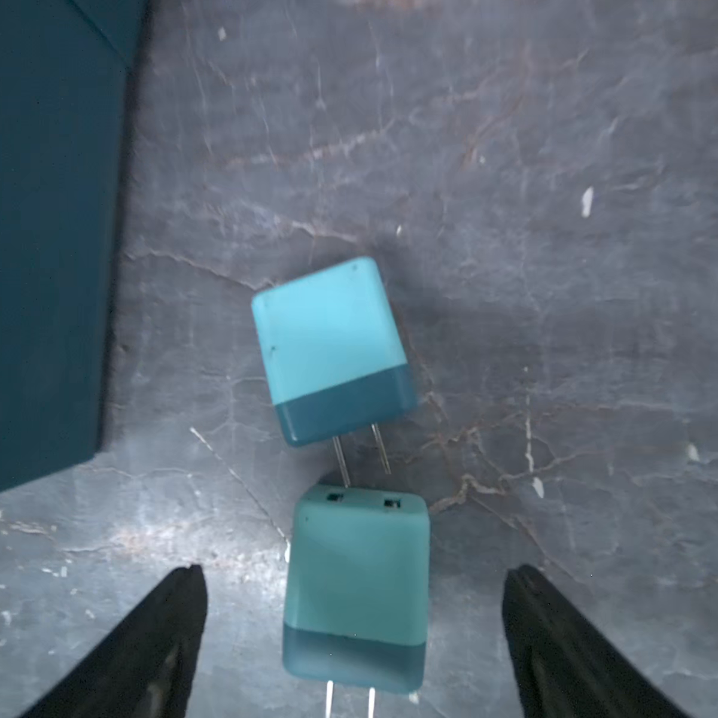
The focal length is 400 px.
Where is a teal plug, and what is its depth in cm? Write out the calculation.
Pixel: (355, 632)
Endpoints: (286, 590), (428, 601)
Size in pixels = sqrt((428 - 286)^2 + (601 - 590)^2) = 142 px
Actual size ≈ 4.0 cm
Distance from the camera = focal length * actual size / size in pixels = 400 * 4.0 / 142 = 11.3 cm
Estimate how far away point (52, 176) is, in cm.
12.1
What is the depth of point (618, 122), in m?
0.134
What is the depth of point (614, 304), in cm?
13.2
